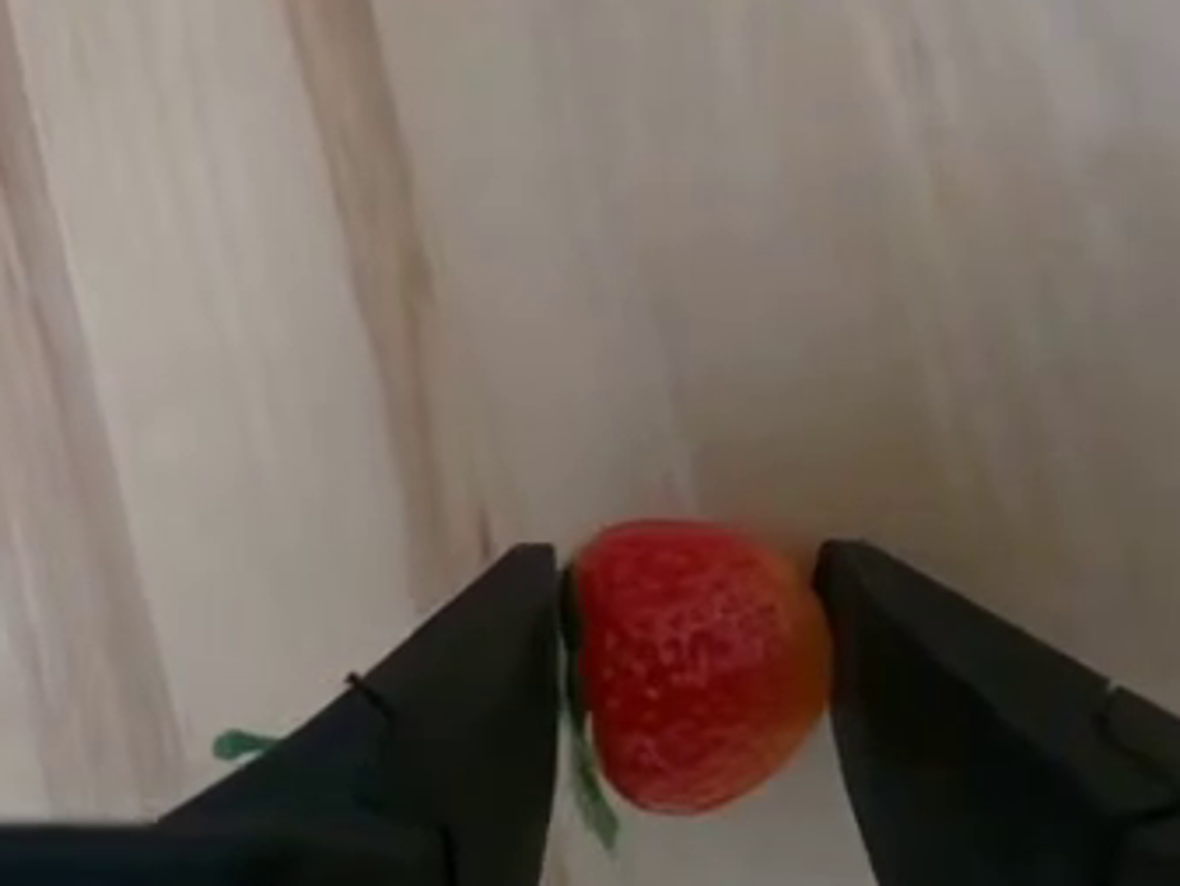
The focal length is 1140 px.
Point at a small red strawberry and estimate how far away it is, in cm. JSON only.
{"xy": [691, 667], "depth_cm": 9.4}
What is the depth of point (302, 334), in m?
0.123
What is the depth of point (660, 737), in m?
0.094
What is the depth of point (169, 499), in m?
0.131
